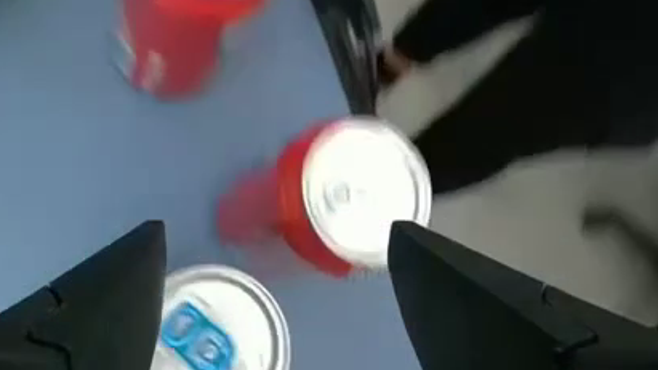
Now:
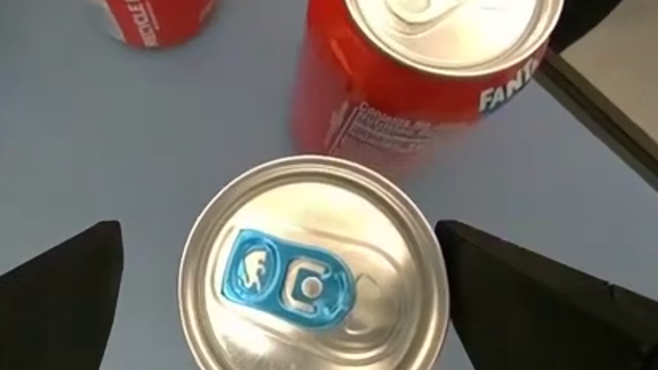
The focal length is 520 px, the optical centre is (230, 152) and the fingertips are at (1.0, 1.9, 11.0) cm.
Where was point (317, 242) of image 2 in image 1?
[223, 326]
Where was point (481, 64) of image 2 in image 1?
[356, 254]
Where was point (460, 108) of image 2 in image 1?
[333, 270]
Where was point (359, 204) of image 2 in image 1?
[256, 314]
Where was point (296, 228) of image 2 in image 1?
[215, 311]
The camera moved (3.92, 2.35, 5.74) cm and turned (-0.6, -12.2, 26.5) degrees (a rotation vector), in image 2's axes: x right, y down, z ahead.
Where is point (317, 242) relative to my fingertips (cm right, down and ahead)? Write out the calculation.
In image 1: (223, 326)
Lens distortion: small
Without the rotation = (223, 326) rotated by (0.6, 12.2, -26.5) degrees = (412, 285)
Disparity in x = 412 - 317 = 95 px
Pixels from centre = 412 - 230 = 182 px
Depth = (focal length * move right - pixels from centre * move ahead) / disparity = (520 * 3.92 - 182 * 5.74) / 95 = (2038.4 - 1044.68) / 95 = 993.72 / 95 = 10.5 cm
Right of the camera = (x - centre x) * depth / focal length = (317 - 230) * 10.5 / 520 = 1.8 cm
Down from the camera = (y - centre y) * depth / focal length = (242 - 152) * 10.5 / 520 = 1.8 cm
Offset = (right, down, depth) - fingertips = (1.8, 1.8, 10.5) - (1.0, 1.9, 11.0) = (0.8, -0.1, -0.5) cm
Between the fingers? yes
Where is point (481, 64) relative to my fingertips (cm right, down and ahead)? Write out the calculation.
In image 1: (356, 254)
Lens distortion: small
Without the rotation = (356, 254) rotated by (0.6, 12.2, -26.5) degrees = (513, 158)
Disparity in y = 158 - 64 = 94 px
Pixels from centre = 158 - 152 = 6 px
Depth = (focal length * move down - pixels from centre * move ahead) / disparity = (520 * 2.35 - 6 * 5.74) / 94 = (1222 - 34.44) / 94 = 1187.56 / 94 = 12.6 cm
Right of the camera = (x - centre x) * depth / focal length = (481 - 230) * 12.6 / 520 = 6.1 cm
Down from the camera = (y - centre y) * depth / focal length = (64 - 152) * 12.6 / 520 = -2.1 cm
Offset = (right, down, depth) - fingertips = (6.1, -2.1, 12.6) - (1.0, 1.9, 11.0) = (5.1, -4.0, 1.6) cm
Between the fingers? no
